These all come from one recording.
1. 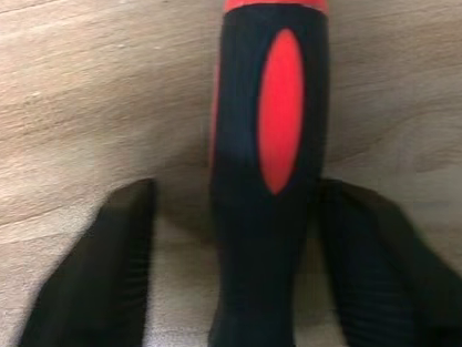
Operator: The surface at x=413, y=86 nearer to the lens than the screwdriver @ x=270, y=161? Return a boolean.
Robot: False
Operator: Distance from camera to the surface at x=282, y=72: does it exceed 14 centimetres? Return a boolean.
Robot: False
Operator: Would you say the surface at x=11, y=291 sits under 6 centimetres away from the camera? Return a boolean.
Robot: False
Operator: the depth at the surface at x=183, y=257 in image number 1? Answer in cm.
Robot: 10.4
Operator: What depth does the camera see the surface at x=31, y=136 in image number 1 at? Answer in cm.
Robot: 10.3
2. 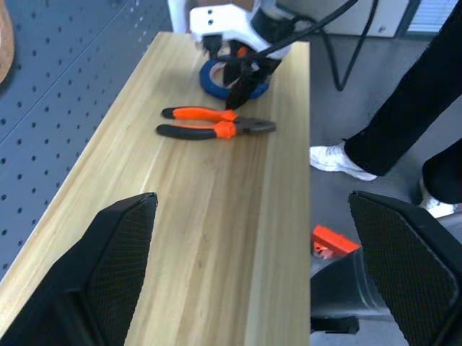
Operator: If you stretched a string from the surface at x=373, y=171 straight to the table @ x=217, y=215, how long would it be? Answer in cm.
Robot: 90.0
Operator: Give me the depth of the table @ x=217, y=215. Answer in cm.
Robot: 30.6
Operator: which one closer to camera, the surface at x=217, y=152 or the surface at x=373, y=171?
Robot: surface at x=217, y=152
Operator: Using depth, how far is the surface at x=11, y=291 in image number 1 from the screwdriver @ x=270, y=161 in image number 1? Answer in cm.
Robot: 7.0
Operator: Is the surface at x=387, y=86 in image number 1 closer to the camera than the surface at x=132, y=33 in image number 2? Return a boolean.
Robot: True
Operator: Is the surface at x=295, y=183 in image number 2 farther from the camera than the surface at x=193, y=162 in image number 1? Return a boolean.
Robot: True
